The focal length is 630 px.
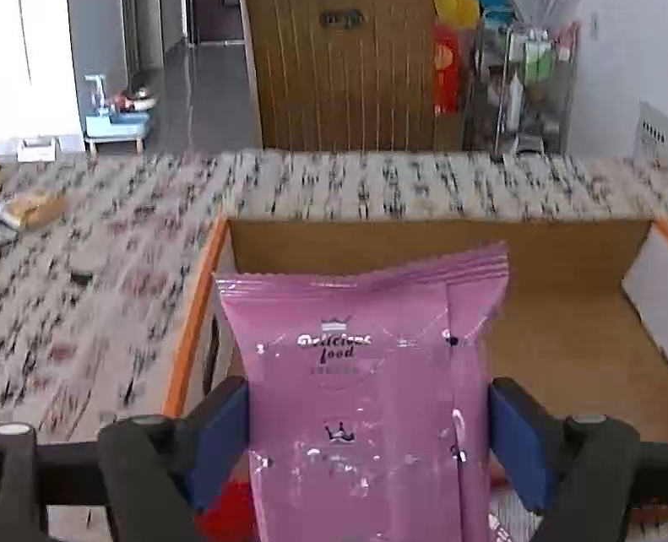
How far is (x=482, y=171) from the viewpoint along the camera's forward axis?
0.68 meters

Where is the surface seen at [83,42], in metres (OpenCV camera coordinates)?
(-1.182, -1.043, 2.641)

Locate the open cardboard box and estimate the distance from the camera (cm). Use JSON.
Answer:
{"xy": [587, 322], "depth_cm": 44.2}

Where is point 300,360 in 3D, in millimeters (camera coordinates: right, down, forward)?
(-8, 20, 140)

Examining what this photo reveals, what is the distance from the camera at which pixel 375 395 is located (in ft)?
0.45

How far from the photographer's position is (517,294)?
1.544 feet

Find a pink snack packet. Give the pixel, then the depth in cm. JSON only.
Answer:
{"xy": [363, 390], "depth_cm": 13.7}

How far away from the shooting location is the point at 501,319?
44.9cm

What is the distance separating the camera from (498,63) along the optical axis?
2.11 m

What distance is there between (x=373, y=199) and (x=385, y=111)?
68.1cm

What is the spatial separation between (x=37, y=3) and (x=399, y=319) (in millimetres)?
2853

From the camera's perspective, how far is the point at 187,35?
437.0cm

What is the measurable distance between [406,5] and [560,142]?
117.4 centimetres

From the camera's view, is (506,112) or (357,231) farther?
(506,112)

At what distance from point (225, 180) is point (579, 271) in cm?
37.4

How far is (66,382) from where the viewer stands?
386 mm

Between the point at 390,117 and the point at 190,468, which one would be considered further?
the point at 390,117

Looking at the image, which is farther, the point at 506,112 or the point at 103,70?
the point at 103,70

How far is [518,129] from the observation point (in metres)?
2.13
